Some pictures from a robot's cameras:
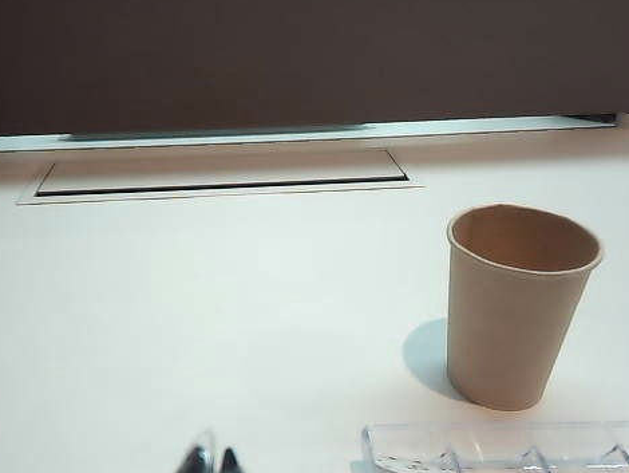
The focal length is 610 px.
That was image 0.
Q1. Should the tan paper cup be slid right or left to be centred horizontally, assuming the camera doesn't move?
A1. Left.

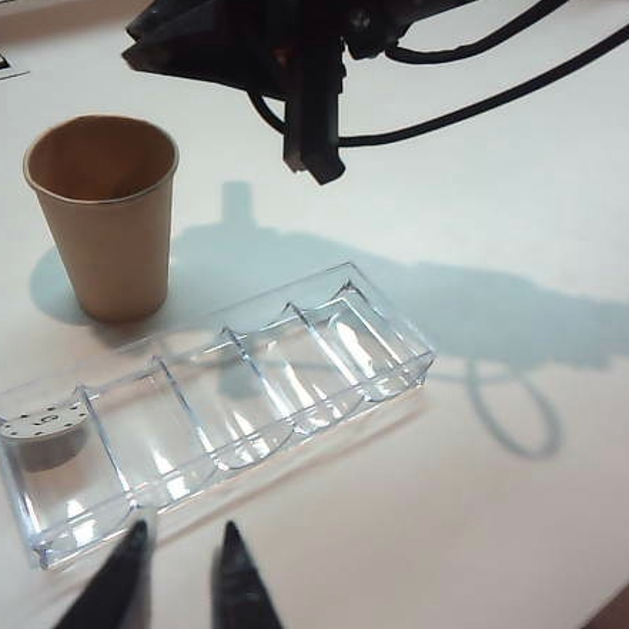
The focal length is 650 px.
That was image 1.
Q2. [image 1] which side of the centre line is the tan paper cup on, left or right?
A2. Left.

